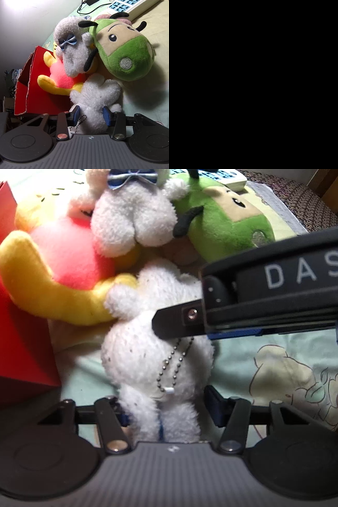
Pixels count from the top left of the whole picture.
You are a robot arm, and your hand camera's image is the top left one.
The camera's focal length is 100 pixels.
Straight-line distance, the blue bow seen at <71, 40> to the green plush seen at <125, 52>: 10.0 centimetres.
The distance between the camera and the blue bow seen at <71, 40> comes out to 15.6 centimetres.
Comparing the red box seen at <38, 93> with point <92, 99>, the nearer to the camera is point <92, 99>.
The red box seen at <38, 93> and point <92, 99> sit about 13.6 centimetres from each other.
